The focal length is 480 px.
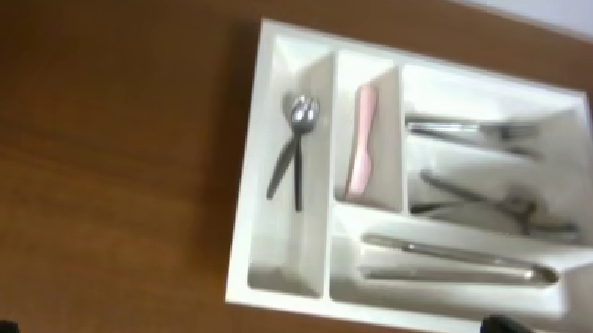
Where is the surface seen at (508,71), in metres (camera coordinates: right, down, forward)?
(0.309, -0.140, 0.731)

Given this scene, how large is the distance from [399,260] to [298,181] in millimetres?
143

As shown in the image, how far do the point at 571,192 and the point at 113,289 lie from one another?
1.785 ft

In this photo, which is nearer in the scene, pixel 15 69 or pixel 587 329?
pixel 15 69

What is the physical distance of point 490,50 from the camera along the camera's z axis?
73.9 centimetres

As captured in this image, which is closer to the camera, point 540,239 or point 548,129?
point 540,239

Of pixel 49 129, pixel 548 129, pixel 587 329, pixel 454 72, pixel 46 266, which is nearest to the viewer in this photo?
pixel 46 266

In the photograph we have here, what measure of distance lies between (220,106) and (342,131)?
0.152m

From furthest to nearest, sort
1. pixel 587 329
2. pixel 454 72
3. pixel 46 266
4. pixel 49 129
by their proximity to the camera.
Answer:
pixel 454 72 → pixel 587 329 → pixel 49 129 → pixel 46 266

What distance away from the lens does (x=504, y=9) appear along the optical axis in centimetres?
77.6

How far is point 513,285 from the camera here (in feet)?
1.852

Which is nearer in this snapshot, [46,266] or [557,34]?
[46,266]

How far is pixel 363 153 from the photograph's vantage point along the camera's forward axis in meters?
0.582

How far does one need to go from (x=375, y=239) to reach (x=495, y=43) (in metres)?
0.401

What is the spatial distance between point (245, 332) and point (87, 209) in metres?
0.199

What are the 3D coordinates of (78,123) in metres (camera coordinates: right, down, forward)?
(-0.236, -0.046, 0.496)

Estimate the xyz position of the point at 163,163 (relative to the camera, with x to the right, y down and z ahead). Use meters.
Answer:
(-0.145, -0.003, 0.506)

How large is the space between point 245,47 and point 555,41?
1.669 ft

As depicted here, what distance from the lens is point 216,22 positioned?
614 mm

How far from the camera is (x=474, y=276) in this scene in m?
0.554

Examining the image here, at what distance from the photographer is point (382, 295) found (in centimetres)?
51.2

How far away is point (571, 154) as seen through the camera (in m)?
0.630

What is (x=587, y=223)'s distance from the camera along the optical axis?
0.585m
